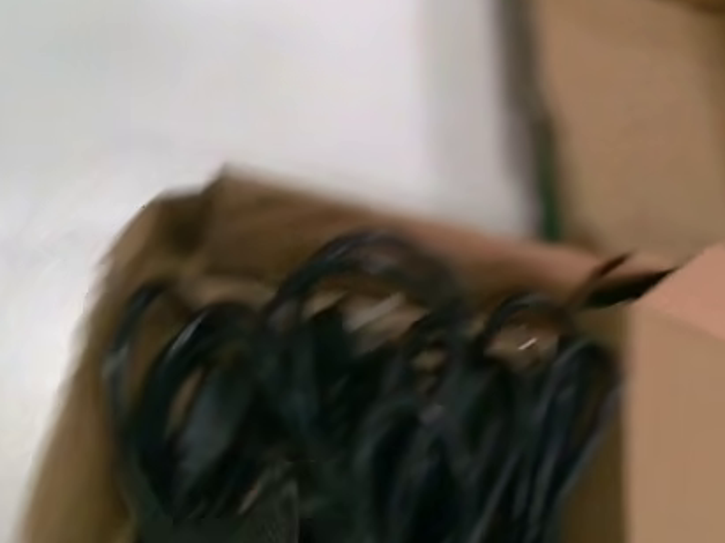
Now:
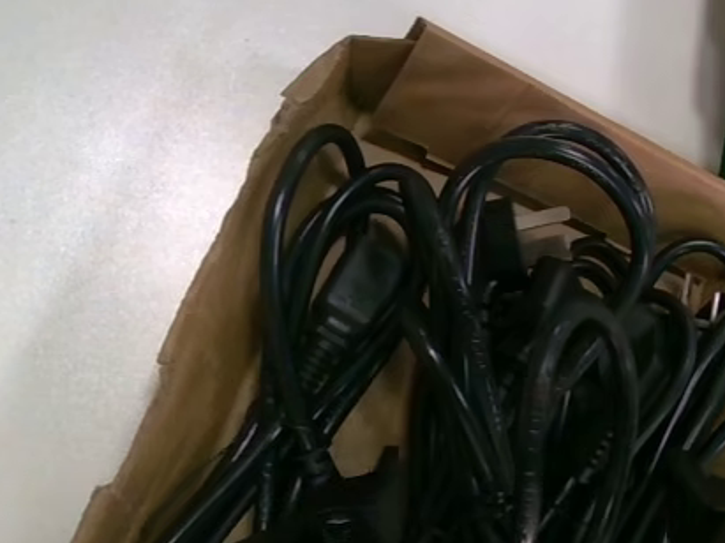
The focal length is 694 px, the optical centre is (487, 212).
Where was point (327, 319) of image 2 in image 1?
[189, 454]
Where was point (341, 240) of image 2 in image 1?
[195, 373]
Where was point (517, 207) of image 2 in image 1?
[358, 303]
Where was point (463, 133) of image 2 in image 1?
[288, 252]
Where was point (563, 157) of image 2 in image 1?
[373, 259]
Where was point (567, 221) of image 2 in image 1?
[404, 304]
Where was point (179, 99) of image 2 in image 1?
[10, 280]
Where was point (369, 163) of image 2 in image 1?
[208, 297]
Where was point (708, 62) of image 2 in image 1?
[512, 131]
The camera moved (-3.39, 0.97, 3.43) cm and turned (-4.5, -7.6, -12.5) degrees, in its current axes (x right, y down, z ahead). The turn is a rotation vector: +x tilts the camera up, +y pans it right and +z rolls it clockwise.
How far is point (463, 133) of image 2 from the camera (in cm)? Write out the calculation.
Same point in image 1: (288, 252)
Lens distortion: small
Without the rotation = (288, 252) rotated by (4.5, 7.6, 12.5) degrees = (386, 164)
Shift in x = 386 - 463 = -77 px
Pixels from centre = 386 - 487 = -101 px
Depth = (focal length · move right - pixels from centre · move ahead) / shift = (694 · (-3.39) - (-101) · 3.43) / (-77) = (-2352.66 - (-346.43)) / (-77) = -2006.23 / (-77) = 26.1 cm
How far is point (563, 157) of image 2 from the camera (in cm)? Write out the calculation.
Same point in image 1: (373, 259)
Lens distortion: small
Without the rotation = (373, 259) rotated by (4.5, 7.6, 12.5) degrees = (464, 189)
Shift in x = 464 - 563 = -99 px
Pixels from centre = 464 - 487 = -23 px
Depth = (focal length · move right - pixels from centre · move ahead) / shift = (694 · (-3.39) - (-23) · 3.43) / (-99) = (-2352.66 - (-78.89)) / (-99) = -2273.77 / (-99) = 23.0 cm
